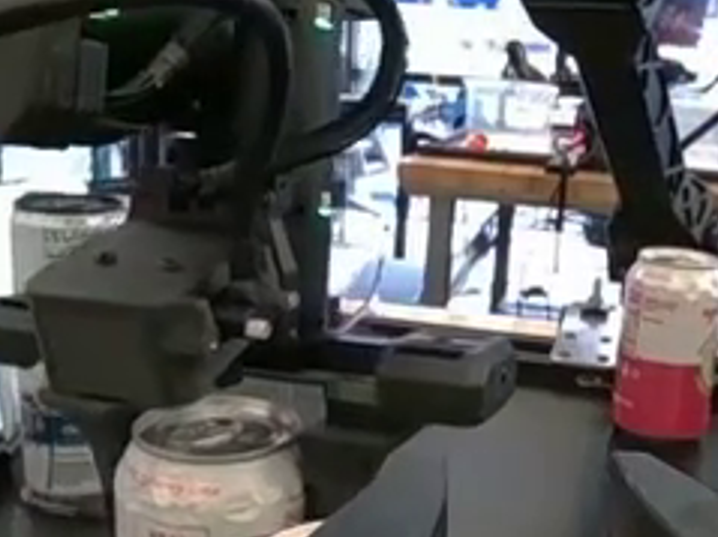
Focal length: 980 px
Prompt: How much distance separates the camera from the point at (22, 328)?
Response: 33.5 centimeters.

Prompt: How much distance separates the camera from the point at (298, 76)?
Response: 30.7 centimeters.

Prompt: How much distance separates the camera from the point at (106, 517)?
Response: 54.5 centimeters.

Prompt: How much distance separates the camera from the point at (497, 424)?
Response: 69.6 centimeters.

